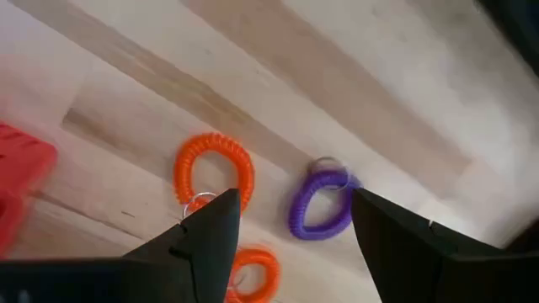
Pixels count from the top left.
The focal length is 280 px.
**Question:** Which direction, right or left, do you sweep the orange spring keychain at column 212, row 141 to get it farther from the gripper, as the camera sees it?
**Answer:** Left.

**Question:** Suppose another picture is butted against this photo's right edge. Is the red basket at column 29, row 155 nearer that shared border than the opposite edge?
**Answer:** No.

**Question:** Mirror the photo across its vertical centre line. From the orange spring keychain at column 212, row 141, which way is the purple keychain at column 338, row 178 now, left or right?
**Answer:** Left.

**Question:** Which side edge of the frame is the red basket at column 29, row 155 closest to: left or right?
**Answer:** Left.

